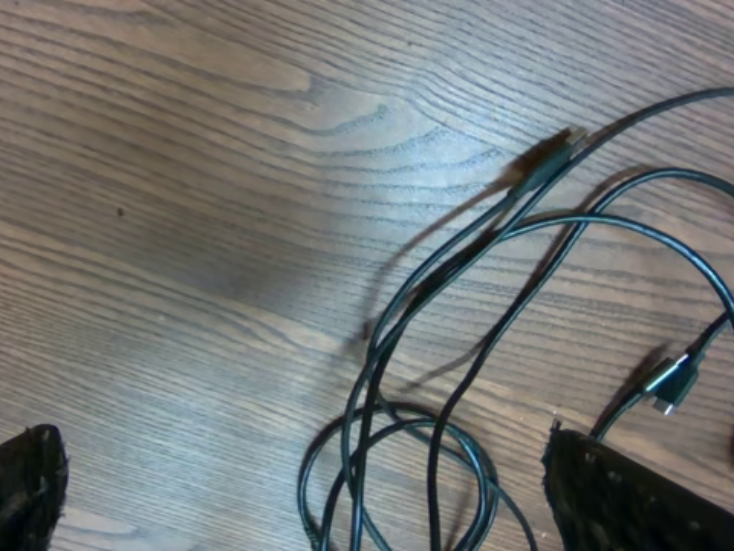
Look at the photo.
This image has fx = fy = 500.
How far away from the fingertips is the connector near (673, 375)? about 28.3 cm
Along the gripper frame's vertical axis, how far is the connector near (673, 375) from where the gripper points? 10.4 cm down
